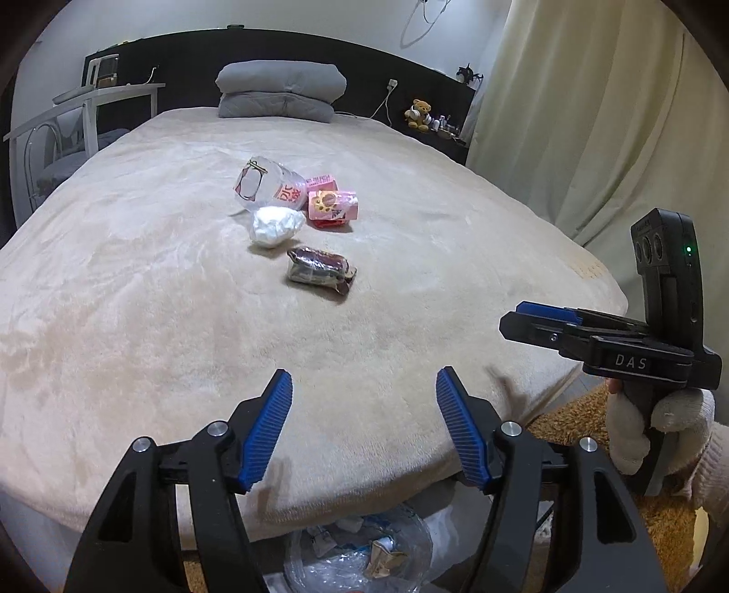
<question>Which is nearest the camera out of the crumpled white wad at (276, 226) and the cream blanket at (137, 283)?</question>
<answer>cream blanket</answer>
<question>I'd like the distance from the camera to the dark brown wrapper at (321, 269). (Unit: centimeters) A rough figure will do.</question>
<answer>23</answer>
<question>What is the longest dimension of the dark brown wrapper at (321, 269)? (Unit: centimeters) A rough figure will do.</question>
<answer>6</answer>
<question>What's the grasp width for the dark brown wrapper at (321, 269)? (Unit: centimeters) A rough figure will do.</question>
<answer>3</answer>
<question>What's the straight distance from the crumpled white wad at (276, 226) over to the cream blanket at (137, 283)? (Unit: centimeters) A rough figure will do.</question>
<answer>14</answer>
